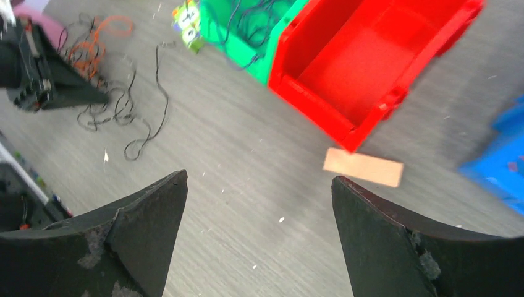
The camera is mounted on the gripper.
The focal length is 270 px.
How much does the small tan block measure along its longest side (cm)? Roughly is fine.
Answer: 8 cm
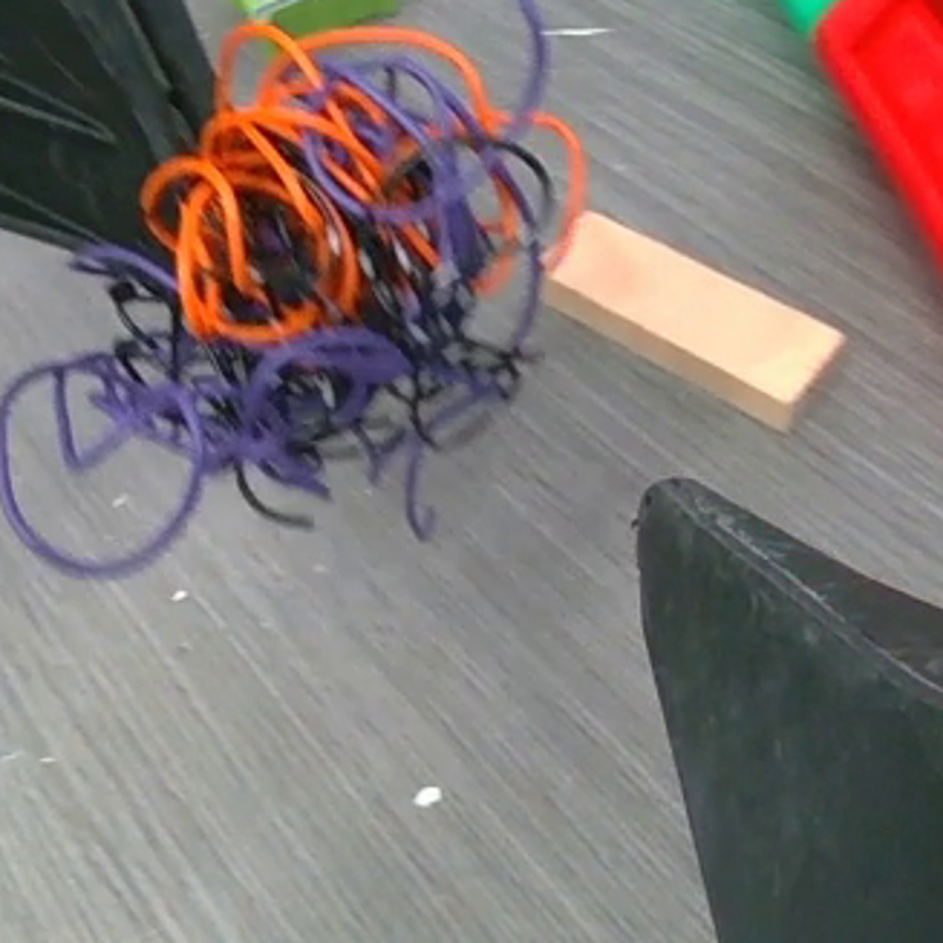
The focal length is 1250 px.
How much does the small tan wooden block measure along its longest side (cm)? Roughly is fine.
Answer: 7 cm
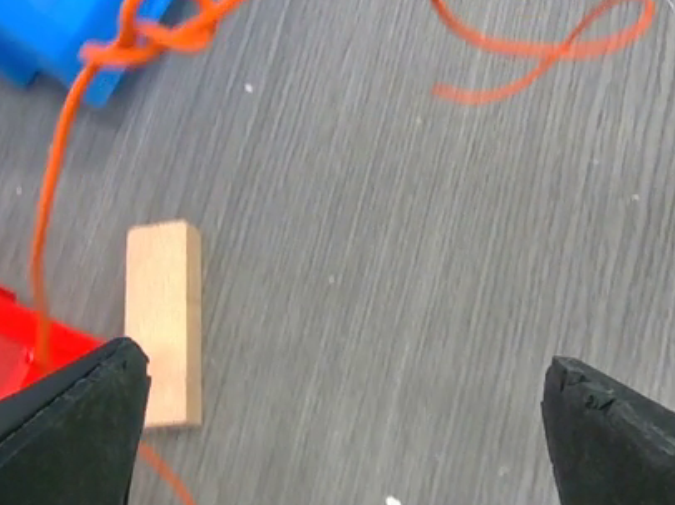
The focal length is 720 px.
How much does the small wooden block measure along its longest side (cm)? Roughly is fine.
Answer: 8 cm
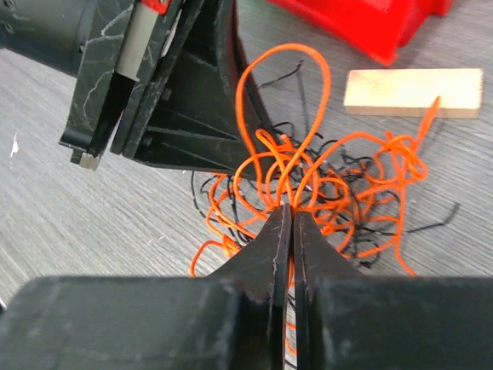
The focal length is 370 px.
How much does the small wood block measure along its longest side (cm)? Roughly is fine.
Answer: 8 cm
